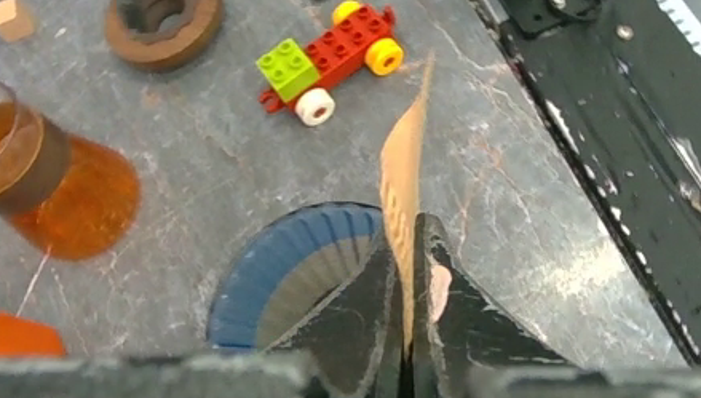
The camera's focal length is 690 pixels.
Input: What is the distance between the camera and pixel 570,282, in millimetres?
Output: Somewhere near 434 millimetres.
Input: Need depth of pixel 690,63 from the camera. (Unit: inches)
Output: About 18.1 inches from the camera.
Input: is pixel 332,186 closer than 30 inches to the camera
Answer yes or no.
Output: Yes.
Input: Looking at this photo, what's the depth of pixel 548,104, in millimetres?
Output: Close to 480 millimetres.
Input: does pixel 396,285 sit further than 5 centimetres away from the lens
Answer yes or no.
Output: Yes.
